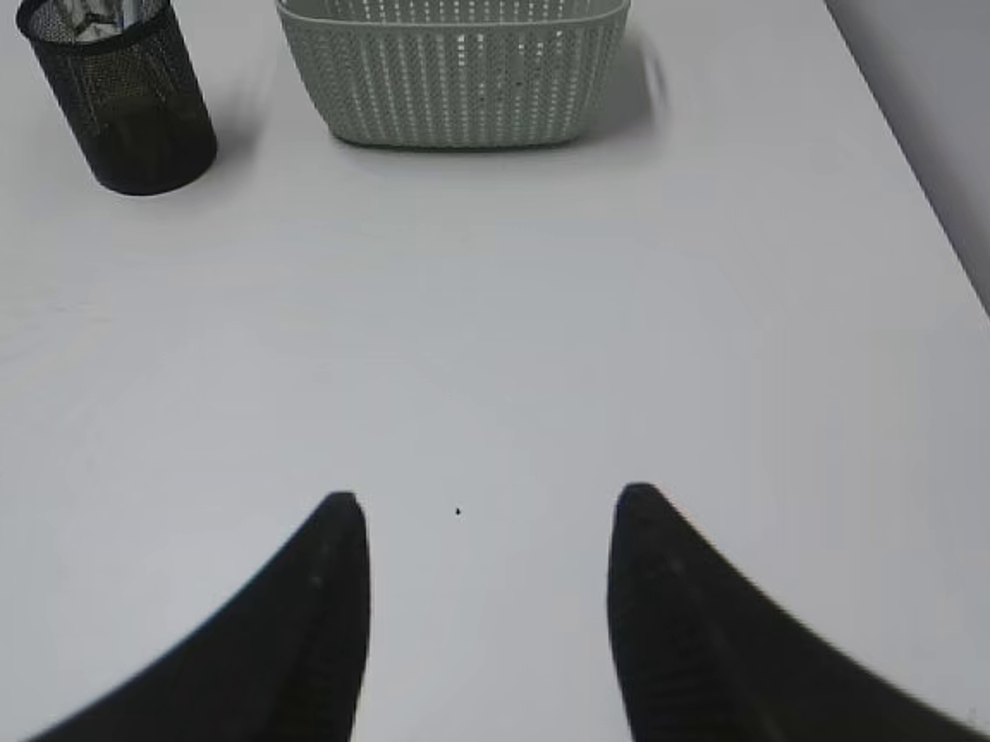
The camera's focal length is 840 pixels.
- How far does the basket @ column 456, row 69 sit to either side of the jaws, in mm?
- Left: 12 mm
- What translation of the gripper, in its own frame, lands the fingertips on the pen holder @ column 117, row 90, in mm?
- Left: 197 mm, up: 26 mm, forward: 395 mm
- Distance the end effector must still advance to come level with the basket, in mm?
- 408 mm
